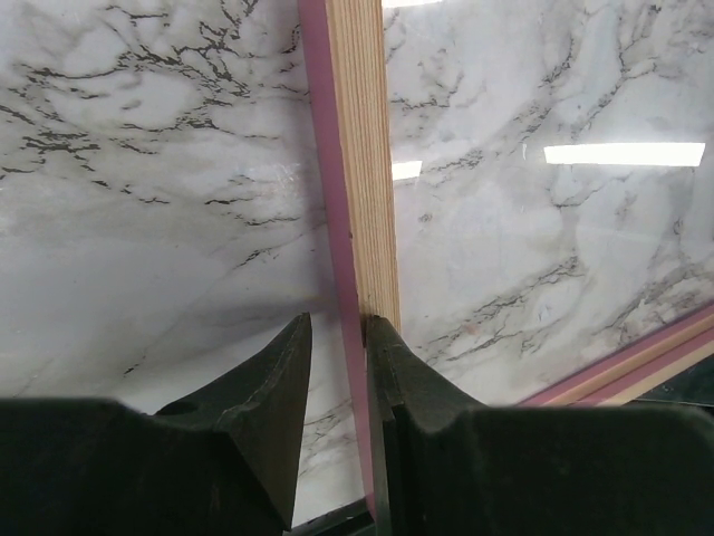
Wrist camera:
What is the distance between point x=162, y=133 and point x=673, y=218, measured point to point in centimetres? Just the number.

27.0

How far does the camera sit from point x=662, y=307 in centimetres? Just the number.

29.1

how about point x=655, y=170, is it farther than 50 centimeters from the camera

no

